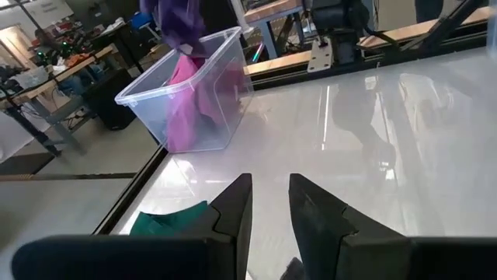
The dark green towel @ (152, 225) sideways from the fingers: how far, in cm? Number only. Count right as positive.
Answer:
-14
In the wrist image, what vertical offset does the dark green towel have from the end effector's pointing axis, in cm? Number only. Use signs: + is up.
Answer:
-16
Give me the depth of the dark green towel. (Unit: cm) Number only.
Answer:
32
